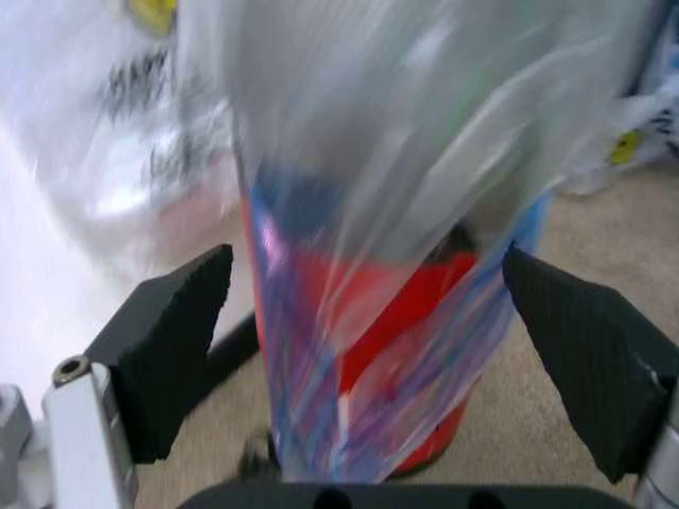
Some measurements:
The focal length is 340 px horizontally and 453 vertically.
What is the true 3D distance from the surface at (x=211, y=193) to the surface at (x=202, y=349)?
294mm

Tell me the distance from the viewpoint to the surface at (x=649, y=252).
507mm

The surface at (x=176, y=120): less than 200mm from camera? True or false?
False

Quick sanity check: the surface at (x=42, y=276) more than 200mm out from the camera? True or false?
True

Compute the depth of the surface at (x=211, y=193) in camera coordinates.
372mm

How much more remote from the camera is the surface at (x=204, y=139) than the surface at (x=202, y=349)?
263mm

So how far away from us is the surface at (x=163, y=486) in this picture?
425mm

